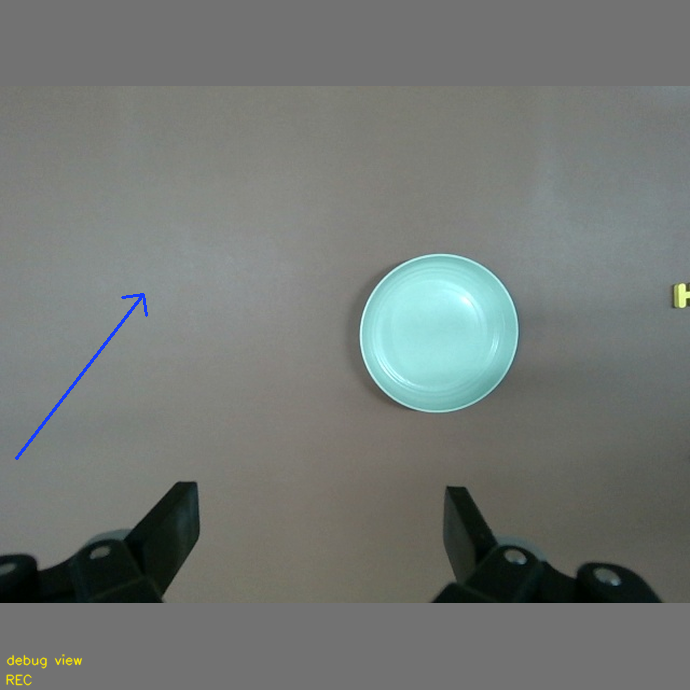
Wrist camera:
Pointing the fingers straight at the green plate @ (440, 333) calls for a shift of 13 cm right and 5 cm up.
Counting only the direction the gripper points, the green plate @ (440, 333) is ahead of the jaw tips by 39 cm.
